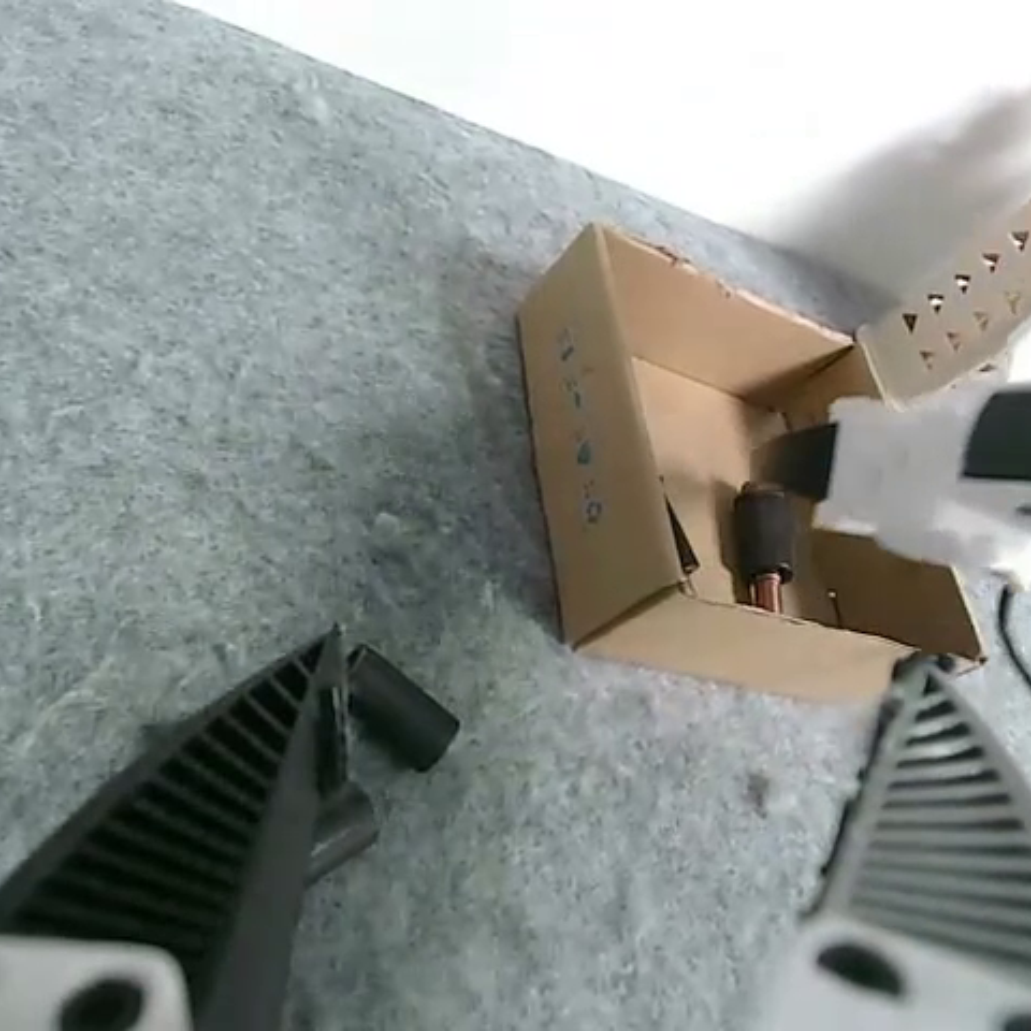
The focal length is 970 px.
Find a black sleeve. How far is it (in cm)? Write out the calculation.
Pixel: (404, 709)
Edge pixels: (370, 735), (415, 683)
Apparent size = sqrt((415 - 370)^2 + (735 - 683)^2) = 69 px
Actual size ≈ 1.8 cm
Depth = focal length * actual size / apparent size = 970 * 1.8 / 69 = 25.3 cm
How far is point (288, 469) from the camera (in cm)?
29.4
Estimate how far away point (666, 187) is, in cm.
51.4
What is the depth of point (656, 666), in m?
0.329
